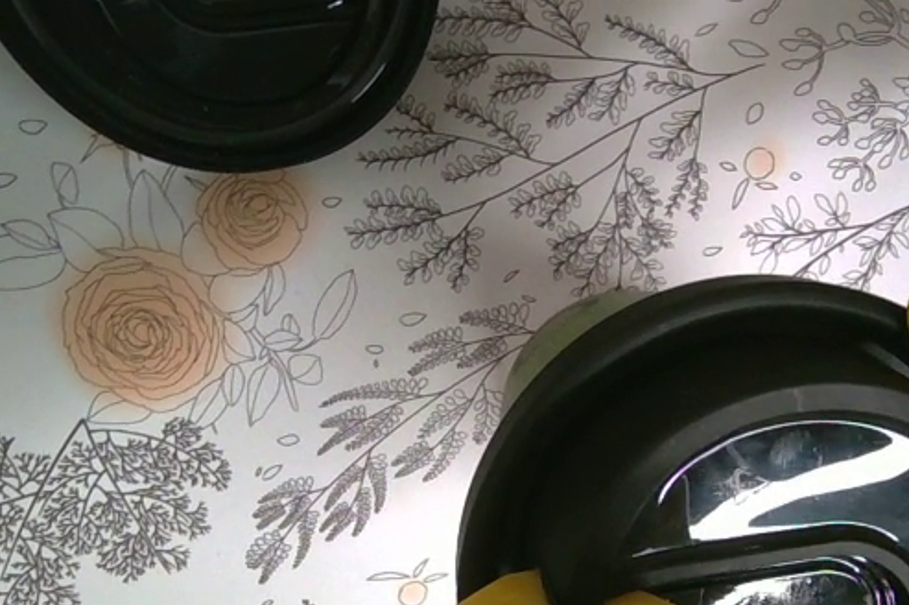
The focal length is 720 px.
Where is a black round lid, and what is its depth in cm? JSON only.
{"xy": [218, 41], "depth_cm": 16.0}
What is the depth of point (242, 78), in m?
0.164
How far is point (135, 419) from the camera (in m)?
0.190
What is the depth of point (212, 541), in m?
0.199
